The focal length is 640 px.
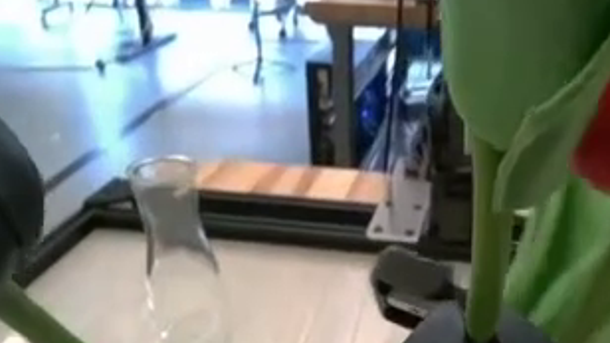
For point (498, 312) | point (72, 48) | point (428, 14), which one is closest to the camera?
point (498, 312)

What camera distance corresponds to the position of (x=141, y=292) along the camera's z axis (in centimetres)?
57.7

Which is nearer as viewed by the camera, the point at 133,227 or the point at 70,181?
the point at 133,227

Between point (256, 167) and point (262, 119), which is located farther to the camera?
point (262, 119)

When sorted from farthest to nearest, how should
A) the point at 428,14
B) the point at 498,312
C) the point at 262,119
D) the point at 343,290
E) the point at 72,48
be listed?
the point at 72,48, the point at 262,119, the point at 428,14, the point at 343,290, the point at 498,312

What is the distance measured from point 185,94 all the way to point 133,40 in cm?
124.9

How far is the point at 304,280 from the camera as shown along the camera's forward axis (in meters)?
0.575

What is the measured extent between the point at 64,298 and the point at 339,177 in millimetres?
332

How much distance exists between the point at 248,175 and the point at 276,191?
65 millimetres

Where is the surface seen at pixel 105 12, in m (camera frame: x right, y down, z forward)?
(-1.391, -1.122, 5.003)

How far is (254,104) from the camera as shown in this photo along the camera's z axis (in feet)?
12.232

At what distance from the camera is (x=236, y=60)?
4458 millimetres

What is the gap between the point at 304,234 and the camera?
24.68 inches

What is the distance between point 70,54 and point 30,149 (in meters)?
1.652

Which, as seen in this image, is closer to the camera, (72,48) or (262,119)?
(262,119)

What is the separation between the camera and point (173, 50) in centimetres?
469.9

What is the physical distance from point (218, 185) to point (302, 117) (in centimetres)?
278.4

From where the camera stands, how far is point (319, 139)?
2.664m

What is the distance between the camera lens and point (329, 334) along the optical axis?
505 millimetres

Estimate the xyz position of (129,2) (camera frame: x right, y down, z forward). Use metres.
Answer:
(-1.213, -1.186, 4.947)

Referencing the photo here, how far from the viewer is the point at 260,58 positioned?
14.209 feet

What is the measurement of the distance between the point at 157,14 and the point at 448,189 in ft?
15.150

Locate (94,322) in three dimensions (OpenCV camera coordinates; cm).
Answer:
(-16.7, 12.2, 54.2)
